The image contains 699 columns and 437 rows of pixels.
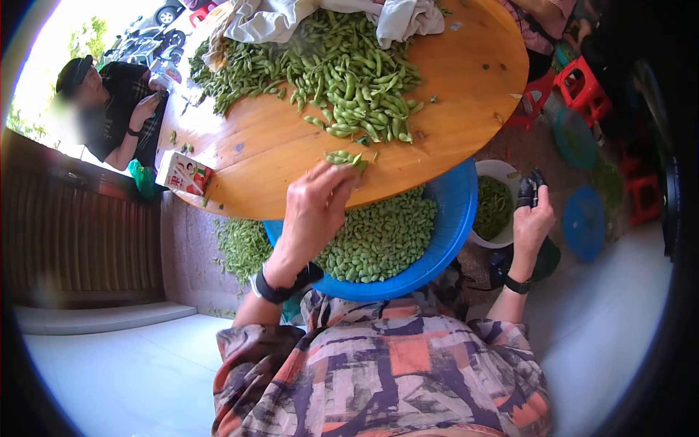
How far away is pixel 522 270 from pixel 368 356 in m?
0.27

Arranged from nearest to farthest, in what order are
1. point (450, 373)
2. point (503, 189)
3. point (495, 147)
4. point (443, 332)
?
point (450, 373) → point (443, 332) → point (503, 189) → point (495, 147)

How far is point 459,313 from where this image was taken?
14.41 inches

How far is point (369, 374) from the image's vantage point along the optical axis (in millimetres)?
212

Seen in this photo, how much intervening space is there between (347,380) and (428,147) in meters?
0.34

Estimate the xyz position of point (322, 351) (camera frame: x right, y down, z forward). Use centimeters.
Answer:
(-2.0, 19.6, 25.5)

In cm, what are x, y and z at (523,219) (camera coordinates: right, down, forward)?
(28.4, 2.0, 25.2)

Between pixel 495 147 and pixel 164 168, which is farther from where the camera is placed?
pixel 495 147

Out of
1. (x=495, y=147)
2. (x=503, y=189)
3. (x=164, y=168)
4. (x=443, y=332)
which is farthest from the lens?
(x=495, y=147)

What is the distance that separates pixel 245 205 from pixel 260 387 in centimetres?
29.9

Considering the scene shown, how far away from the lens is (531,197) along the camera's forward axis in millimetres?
257

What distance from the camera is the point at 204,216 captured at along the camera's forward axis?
4.260 feet

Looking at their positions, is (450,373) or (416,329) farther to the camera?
(416,329)

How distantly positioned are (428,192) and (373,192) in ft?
0.72

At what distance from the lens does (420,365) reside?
21.2 centimetres

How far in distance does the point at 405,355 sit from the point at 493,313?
215mm

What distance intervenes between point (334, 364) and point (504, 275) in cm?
30.6

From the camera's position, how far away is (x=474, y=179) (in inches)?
13.06

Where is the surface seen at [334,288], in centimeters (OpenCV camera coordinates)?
(-0.6, 14.9, 38.6)

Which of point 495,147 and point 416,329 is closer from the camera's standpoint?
point 416,329

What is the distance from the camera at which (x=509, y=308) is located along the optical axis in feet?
0.87

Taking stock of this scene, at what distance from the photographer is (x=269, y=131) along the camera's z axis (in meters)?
0.39

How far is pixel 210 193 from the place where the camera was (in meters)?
0.40
